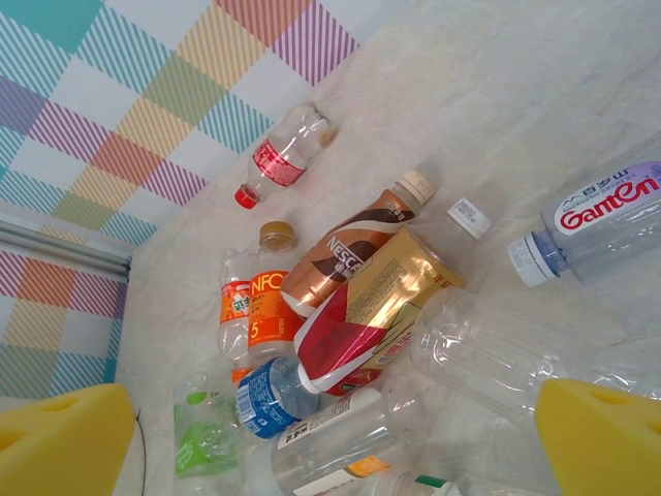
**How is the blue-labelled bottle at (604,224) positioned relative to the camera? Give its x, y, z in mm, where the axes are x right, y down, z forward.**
153, -14, 221

